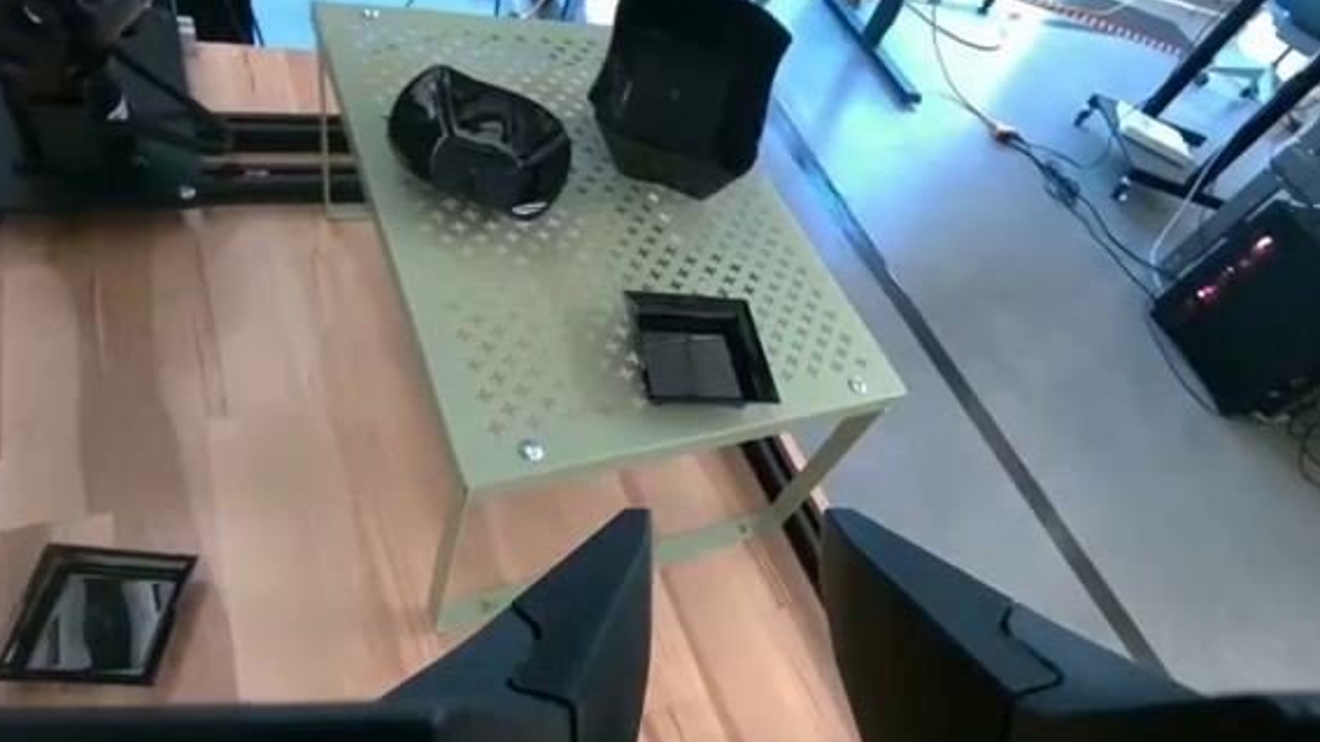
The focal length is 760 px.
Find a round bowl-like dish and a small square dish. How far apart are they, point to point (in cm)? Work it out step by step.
Round bowl-like dish: pixel (480, 136), depth ≈ 36.1 cm
Small square dish: pixel (697, 350), depth ≈ 34.2 cm
Difference in the image plane ≈ 14.7 cm
Depth difference = 36.1 - 34.2 = 1.9 cm
Straight-line distance = √(difference in the image plane² + depth difference²) = √(14.7² + 1.9²) = 14.8 cm
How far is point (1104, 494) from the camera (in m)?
2.015
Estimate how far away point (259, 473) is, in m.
0.406
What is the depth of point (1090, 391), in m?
2.248
